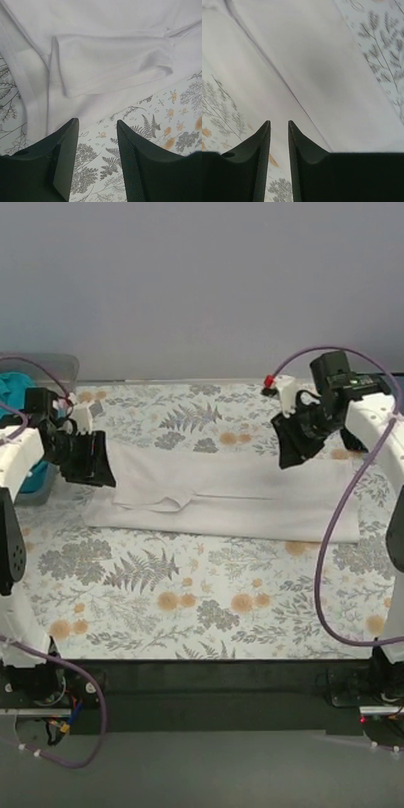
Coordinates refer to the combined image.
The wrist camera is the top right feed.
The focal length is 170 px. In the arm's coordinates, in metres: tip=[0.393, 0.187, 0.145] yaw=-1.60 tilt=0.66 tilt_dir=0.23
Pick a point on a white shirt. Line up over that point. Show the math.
White shirt: pixel (314, 63)
Spot straight below the gripper: (295, 96)
Error right in the image ≈ 0.027 m
Error up in the image ≈ 0.052 m
Image right, in the arm's axes = (cos(yaw), sin(yaw)) = (cos(-1.60), sin(-1.60)) = (-0.029, -1.000)
Image up, in the arm's axes = (-sin(yaw), cos(yaw)) = (1.000, -0.029)
Move = error right · image right + error up · image up = 0.027 · (-0.029, -1.000) + 0.052 · (1.000, -0.029) = (0.051, -0.029) m
Target = tip + move = (0.393, 0.187) + (0.051, -0.029) = (0.444, 0.158) m
Length of the move = √(0.051² + (-0.029)²) = 0.059 m
Lined up before moving (within 0.02 m)? 0.059 ≥ 0.02, so no
